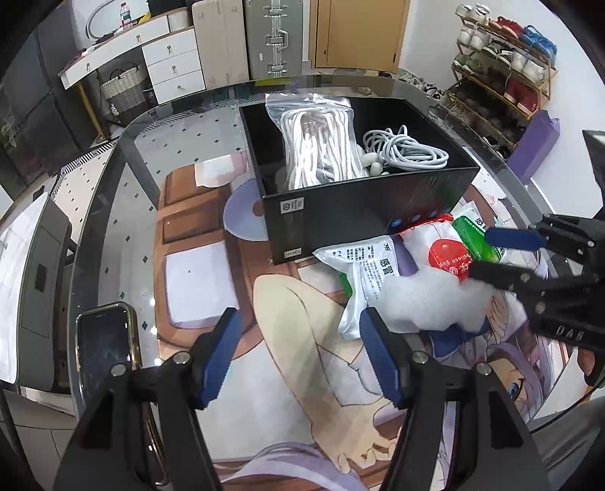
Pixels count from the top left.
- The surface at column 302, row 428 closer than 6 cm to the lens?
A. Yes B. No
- B
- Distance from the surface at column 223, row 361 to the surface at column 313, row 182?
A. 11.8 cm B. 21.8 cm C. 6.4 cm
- A
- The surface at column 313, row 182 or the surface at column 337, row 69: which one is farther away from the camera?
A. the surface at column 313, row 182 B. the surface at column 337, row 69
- B
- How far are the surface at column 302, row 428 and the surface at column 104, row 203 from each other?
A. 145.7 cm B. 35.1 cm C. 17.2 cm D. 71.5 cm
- B
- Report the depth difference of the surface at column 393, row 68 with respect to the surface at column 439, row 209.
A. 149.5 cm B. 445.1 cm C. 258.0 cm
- A
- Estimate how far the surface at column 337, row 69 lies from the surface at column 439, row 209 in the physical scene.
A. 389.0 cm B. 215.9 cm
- B
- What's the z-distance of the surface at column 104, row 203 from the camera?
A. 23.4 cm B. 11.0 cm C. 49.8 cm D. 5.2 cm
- A
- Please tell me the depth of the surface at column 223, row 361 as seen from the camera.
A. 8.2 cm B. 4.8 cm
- A
